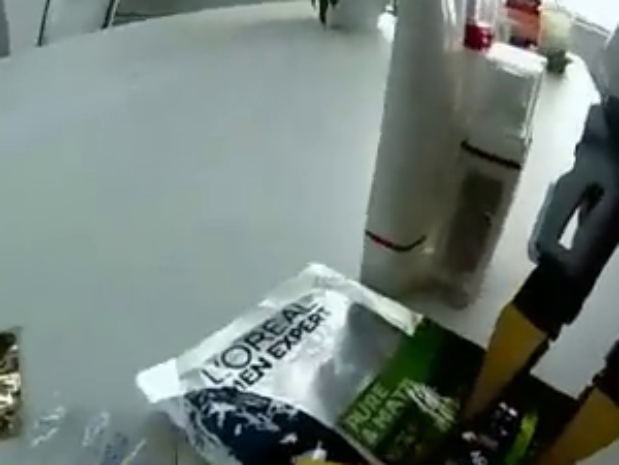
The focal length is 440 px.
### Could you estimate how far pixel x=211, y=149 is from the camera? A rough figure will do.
34 cm, roughly.

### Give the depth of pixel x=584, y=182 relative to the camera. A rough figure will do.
That's 14 cm.

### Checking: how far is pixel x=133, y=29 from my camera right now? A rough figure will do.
Maybe 92 cm.

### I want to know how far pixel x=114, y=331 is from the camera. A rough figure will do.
Pixel x=114, y=331 sits about 18 cm away.

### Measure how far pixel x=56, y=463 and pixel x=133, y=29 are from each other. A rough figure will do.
About 104 cm.

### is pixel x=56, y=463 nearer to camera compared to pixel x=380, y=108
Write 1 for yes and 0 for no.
1

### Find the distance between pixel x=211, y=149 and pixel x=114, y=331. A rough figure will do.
Roughly 20 cm.

